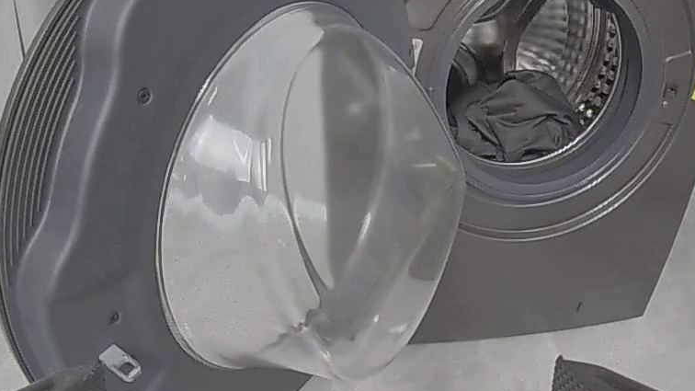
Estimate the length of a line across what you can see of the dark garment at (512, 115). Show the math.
Physical size ≈ 13.1 cm
Edge pixels: (501, 80), (526, 159)
Apparent size = √((526 - 501)² + (159 - 80)²) = 83 px
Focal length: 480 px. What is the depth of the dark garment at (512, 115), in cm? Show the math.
Distance = focal length · physical size / apparent size = 480 · 13.1 / 83 = 75.8 cm
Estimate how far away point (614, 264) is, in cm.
69.1
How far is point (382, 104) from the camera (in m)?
0.346
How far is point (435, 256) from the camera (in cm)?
38.8
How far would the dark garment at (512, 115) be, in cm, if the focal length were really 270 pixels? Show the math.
Distance = focal length · physical size / apparent size = 270 · 13.1 / 83 = 42.6 cm
